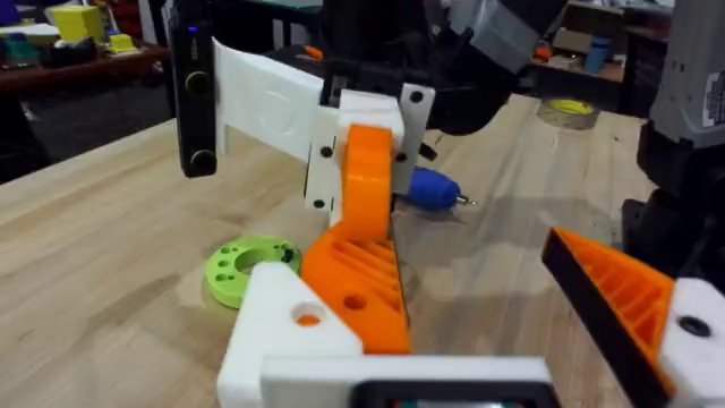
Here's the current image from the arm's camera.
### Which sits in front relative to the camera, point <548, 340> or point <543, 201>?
point <548, 340>

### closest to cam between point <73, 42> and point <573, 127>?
point <573, 127>

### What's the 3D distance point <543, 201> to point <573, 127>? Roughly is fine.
0.30 metres

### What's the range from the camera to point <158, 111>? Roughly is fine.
3.02 metres

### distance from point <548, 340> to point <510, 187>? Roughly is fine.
0.26 metres

